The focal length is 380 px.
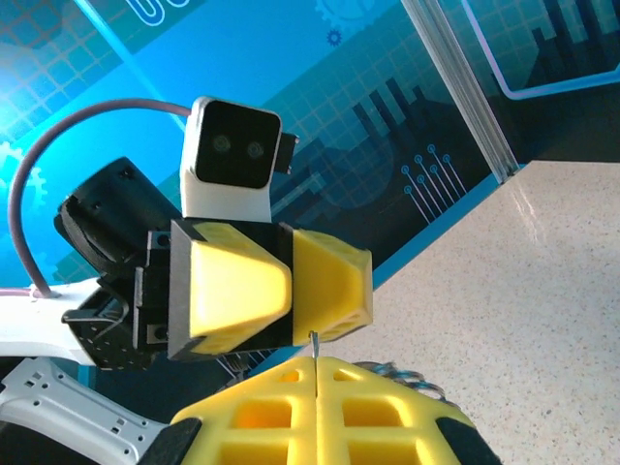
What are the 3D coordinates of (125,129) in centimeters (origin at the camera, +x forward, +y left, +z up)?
(65.6, 32.4, 18.7)

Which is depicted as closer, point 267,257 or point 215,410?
point 215,410

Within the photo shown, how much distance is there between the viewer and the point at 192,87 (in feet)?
2.201

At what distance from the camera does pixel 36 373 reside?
1.338ft

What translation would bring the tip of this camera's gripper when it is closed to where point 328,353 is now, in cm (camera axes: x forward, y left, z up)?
(58.5, -3.0, -17.4)

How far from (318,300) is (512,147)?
800 mm

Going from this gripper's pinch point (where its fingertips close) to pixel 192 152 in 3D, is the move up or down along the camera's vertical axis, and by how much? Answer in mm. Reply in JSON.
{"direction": "up", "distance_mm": 77}

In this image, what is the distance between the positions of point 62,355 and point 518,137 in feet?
2.737

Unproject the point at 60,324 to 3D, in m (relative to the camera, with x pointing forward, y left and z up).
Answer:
(0.299, 0.200, -0.070)

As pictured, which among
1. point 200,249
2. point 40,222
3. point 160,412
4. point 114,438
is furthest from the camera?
point 160,412

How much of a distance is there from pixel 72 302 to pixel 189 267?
0.246 meters

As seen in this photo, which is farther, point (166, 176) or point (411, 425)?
point (166, 176)

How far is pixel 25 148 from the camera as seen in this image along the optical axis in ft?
2.051

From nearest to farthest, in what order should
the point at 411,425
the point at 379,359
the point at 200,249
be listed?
the point at 411,425 → the point at 200,249 → the point at 379,359

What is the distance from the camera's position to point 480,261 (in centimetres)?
62.4

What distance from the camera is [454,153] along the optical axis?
82.3 cm

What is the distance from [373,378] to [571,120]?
74.0 cm

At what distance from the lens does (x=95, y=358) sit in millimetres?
288

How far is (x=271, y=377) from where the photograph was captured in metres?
0.079

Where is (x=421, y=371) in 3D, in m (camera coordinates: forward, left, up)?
(0.518, -0.151, -0.185)

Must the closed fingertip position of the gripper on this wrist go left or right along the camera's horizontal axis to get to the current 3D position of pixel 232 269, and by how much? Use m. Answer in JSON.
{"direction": "left", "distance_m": 0.028}

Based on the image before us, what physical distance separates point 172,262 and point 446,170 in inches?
30.49

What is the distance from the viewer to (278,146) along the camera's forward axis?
0.678ft

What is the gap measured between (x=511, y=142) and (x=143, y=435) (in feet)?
2.751

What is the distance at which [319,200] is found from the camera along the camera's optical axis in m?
0.772

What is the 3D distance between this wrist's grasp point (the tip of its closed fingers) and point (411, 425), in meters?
0.035

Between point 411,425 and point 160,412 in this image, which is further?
point 160,412
